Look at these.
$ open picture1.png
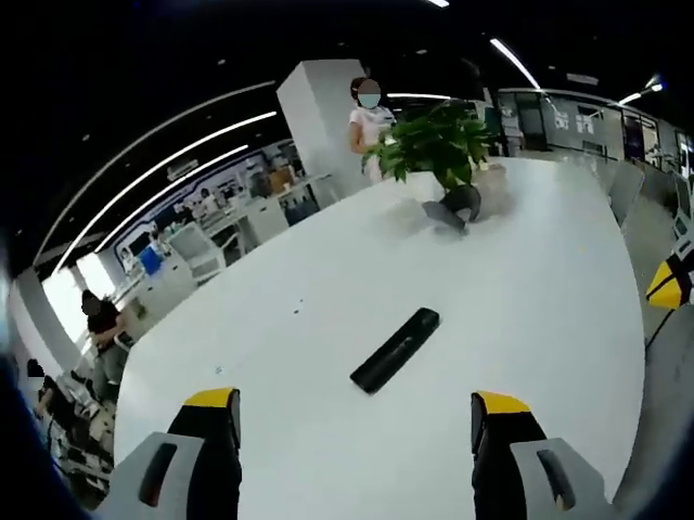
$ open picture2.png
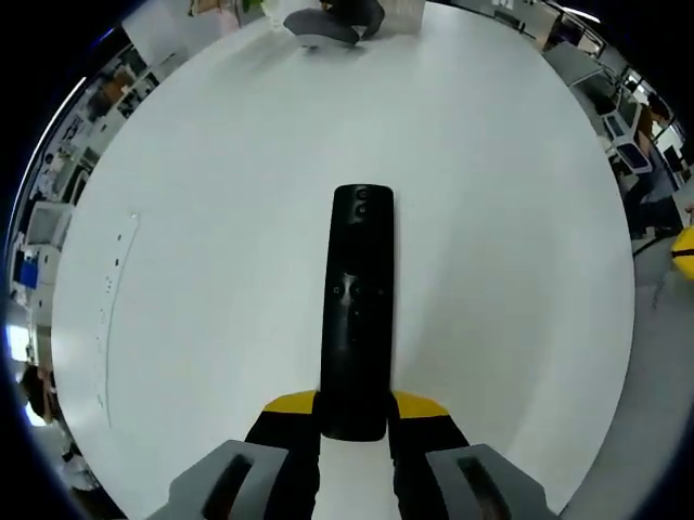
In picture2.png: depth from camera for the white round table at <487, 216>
5.7 inches.
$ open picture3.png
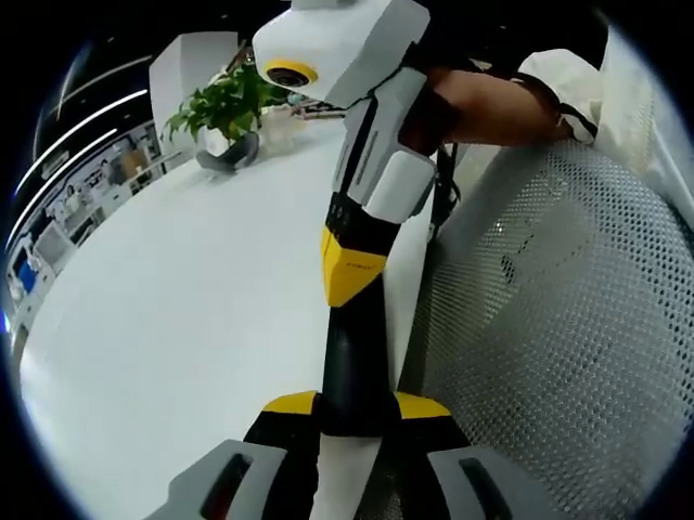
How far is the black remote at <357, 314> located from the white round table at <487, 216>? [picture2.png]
4.7 inches.
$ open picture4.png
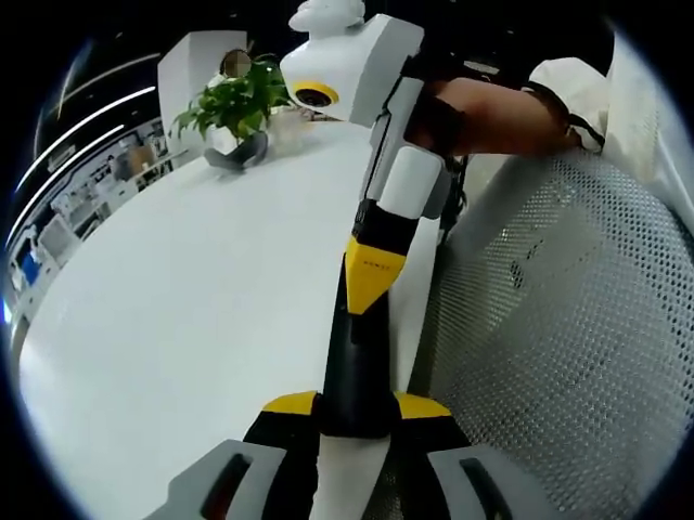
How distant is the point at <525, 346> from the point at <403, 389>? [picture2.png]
3.6 inches.
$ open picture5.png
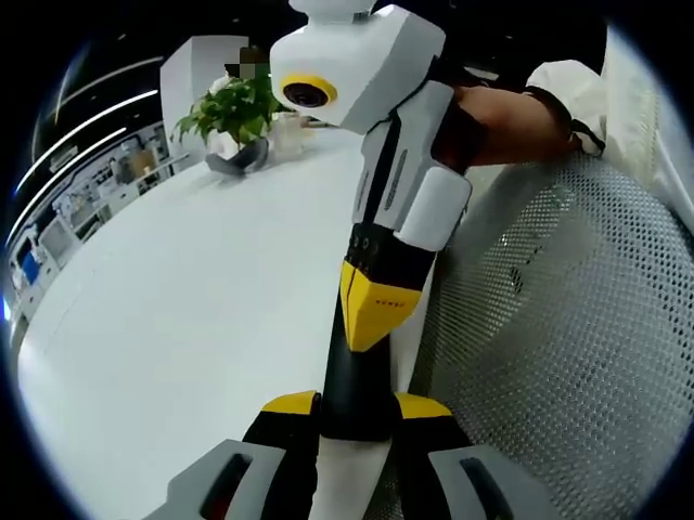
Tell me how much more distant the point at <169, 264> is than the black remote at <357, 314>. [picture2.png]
1.5 inches.
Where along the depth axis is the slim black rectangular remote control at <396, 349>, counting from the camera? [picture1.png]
11.5 inches.
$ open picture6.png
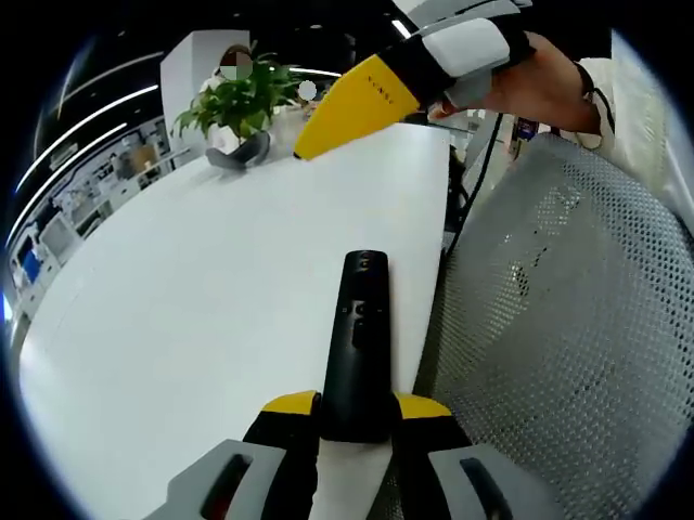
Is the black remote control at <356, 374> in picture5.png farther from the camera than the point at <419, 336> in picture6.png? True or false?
False.
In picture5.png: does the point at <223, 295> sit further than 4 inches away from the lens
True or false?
True.
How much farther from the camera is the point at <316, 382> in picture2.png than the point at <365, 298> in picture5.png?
1.3 inches.
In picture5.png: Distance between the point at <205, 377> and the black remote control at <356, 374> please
4.4 inches.
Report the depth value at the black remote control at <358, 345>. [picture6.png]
4.9 inches.
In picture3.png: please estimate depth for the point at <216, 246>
9.5 inches.
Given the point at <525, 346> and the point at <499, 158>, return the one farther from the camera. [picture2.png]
The point at <499, 158>.
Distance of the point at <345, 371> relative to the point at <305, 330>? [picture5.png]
2.3 inches.
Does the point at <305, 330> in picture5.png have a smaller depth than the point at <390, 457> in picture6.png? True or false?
False.
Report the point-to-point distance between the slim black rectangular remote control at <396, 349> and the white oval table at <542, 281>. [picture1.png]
11.0 inches.
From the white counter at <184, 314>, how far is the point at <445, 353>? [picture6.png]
8.9 inches.
